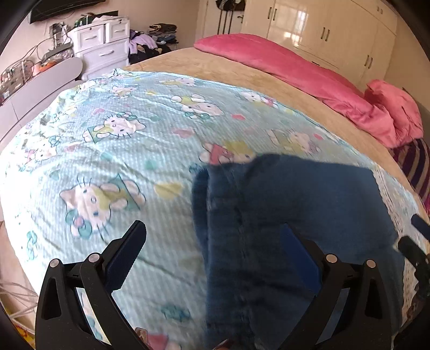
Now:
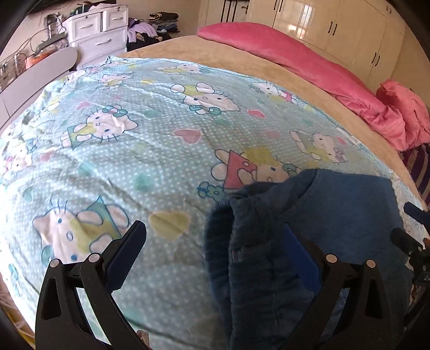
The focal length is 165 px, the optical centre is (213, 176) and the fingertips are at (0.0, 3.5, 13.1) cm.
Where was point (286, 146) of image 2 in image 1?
[261, 141]
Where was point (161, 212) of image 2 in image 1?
[163, 183]
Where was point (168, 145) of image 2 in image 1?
[168, 140]
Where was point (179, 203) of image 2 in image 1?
[176, 177]
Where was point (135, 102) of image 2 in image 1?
[142, 110]
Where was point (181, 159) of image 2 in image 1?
[177, 149]
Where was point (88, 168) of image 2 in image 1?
[108, 156]
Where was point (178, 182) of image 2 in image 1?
[175, 164]
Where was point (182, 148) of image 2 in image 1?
[179, 142]
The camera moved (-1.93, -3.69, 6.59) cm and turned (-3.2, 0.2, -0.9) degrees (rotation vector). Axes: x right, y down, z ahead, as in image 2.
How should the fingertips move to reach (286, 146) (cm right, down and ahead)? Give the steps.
In image 1: (261, 141)
Lens distortion: too large to triangulate
Estimated depth ≈ 22.6 cm
Right of the camera ≈ 10.9 cm
Down from the camera ≈ -4.4 cm
From the fingertips = (right, down, depth) - fingertips = (10.9, -4.4, 22.6) - (0.0, 3.5, 13.1) = (10.9, -7.9, 9.5) cm
Between the fingers? no
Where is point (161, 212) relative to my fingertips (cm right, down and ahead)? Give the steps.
In image 1: (163, 183)
Lens distortion: small
Without the rotation = (163, 183) rotated by (3.2, -0.2, 0.9) degrees = (162, 173)
Parallax in y = 173 - 212 = -39 px
Pixels from centre = 173 - 176 = -3 px
Depth = (focal length · move down - pixels from centre · move ahead) / parallax = (165 · (-3.69) - (-3) · 6.59) / (-39) = (-608.85 - (-19.77)) / (-39) = -589.08 / (-39) = 15.1 cm
Right of the camera ≈ -5.0 cm
Down from the camera ≈ 3.4 cm
From the fingertips = (right, down, depth) - fingertips = (-5.0, 3.4, 15.1) - (0.0, 3.5, 13.1) = (-5.0, -0.1, 2.0) cm
Between the fingers? no
